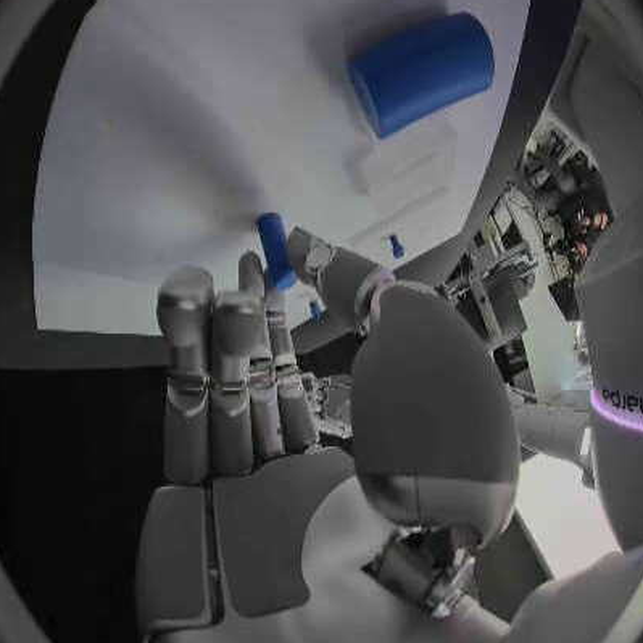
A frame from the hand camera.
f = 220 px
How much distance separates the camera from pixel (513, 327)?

That's 1082 mm.

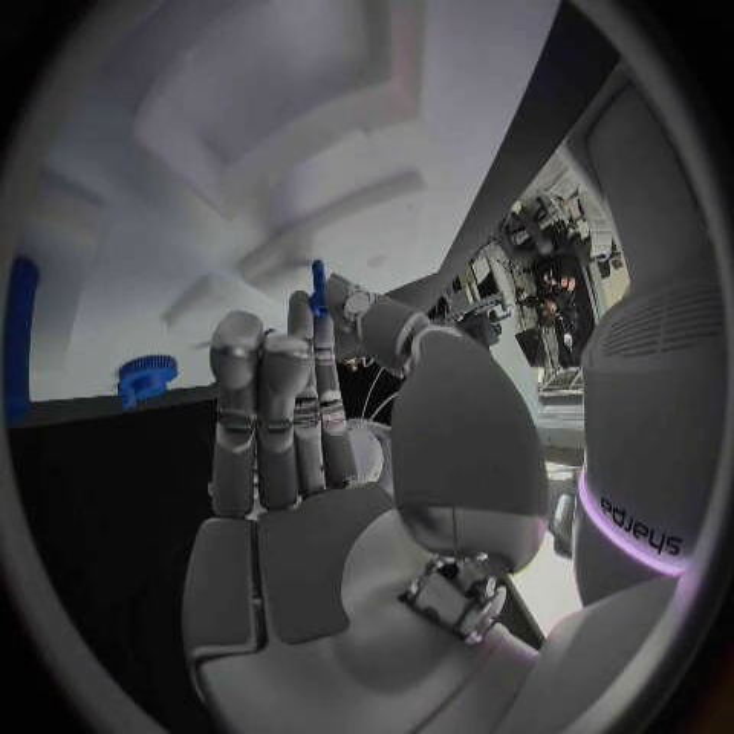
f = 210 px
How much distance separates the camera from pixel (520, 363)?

That's 2696 mm.

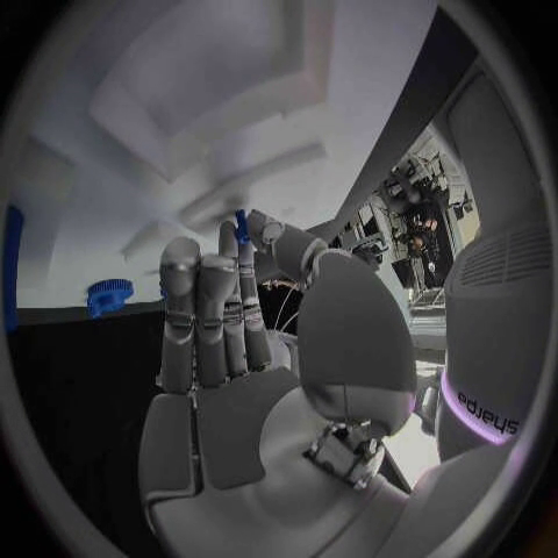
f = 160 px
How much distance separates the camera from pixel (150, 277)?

That's 166 mm.

